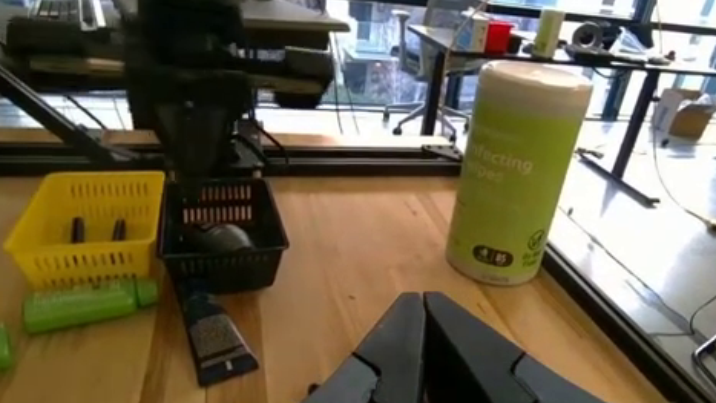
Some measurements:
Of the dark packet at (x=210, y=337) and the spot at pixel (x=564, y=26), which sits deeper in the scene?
The spot at pixel (x=564, y=26)
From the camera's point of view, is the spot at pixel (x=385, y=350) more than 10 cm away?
No
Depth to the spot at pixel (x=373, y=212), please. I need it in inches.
25.3 in
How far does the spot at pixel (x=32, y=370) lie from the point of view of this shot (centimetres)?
36.5 cm
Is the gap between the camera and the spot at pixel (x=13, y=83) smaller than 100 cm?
Yes
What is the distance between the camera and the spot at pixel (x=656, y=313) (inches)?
73.8 in
